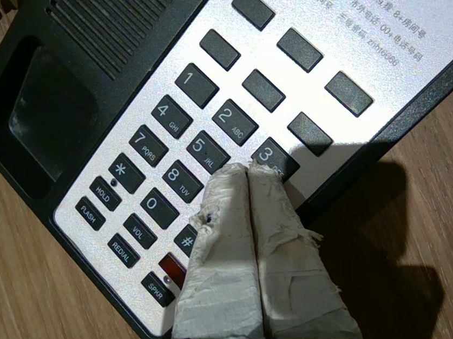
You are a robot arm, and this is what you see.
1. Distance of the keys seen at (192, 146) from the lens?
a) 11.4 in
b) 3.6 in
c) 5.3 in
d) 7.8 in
c
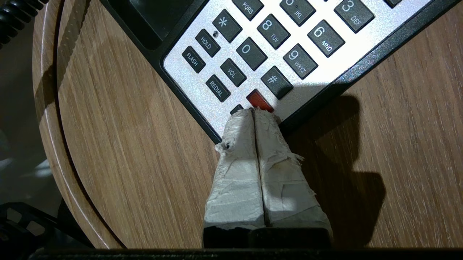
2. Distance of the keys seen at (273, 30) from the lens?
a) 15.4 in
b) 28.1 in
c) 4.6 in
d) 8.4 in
c
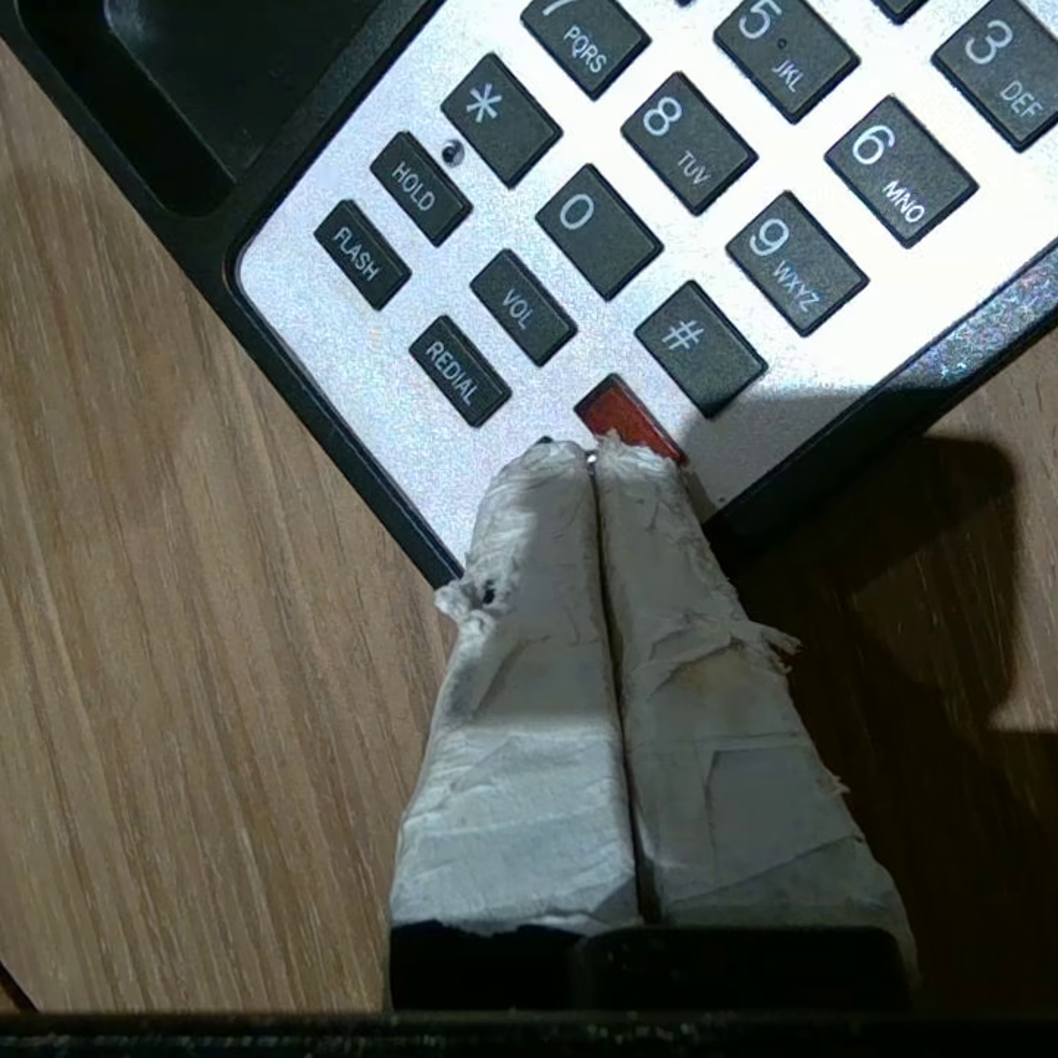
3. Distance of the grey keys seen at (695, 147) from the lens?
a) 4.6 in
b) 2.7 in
a
